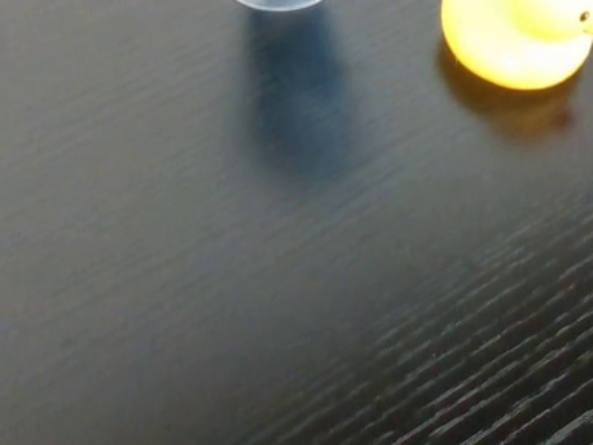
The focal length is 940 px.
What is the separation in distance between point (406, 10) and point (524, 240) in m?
0.10

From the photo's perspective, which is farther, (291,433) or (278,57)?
(278,57)

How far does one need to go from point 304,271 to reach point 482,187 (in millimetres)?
63

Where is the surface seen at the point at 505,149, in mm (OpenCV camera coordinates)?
(67, -24, 299)

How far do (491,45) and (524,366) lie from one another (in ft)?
0.34

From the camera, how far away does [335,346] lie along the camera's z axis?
0.27 m

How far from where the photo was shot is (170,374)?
0.884 feet

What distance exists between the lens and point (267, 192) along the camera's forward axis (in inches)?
11.68

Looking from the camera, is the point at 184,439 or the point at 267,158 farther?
the point at 267,158

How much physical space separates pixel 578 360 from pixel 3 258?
173 mm

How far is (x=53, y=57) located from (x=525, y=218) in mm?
168

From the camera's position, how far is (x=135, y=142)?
30.9 centimetres

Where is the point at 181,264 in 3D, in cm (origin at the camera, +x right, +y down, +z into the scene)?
(-3.5, 1.3, 28.6)

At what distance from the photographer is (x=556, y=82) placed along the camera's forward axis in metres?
0.31

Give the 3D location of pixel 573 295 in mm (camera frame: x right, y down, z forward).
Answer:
(82, 22, 274)

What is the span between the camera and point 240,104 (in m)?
0.31

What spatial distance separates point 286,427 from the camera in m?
0.26

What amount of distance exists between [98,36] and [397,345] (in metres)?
0.15

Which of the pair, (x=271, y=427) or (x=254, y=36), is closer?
(x=271, y=427)

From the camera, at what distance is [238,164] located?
0.30 metres

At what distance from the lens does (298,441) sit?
0.26 m
